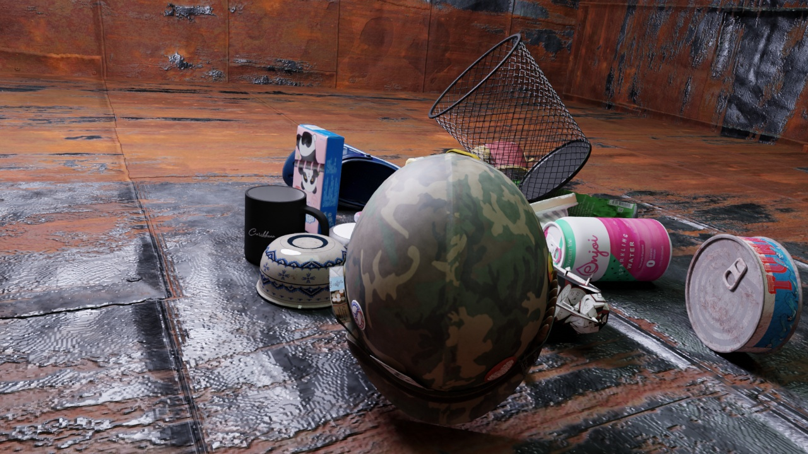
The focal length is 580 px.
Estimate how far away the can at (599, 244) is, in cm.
80.0
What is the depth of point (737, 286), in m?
0.617
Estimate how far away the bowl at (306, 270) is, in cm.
68.5
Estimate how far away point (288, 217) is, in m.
0.719
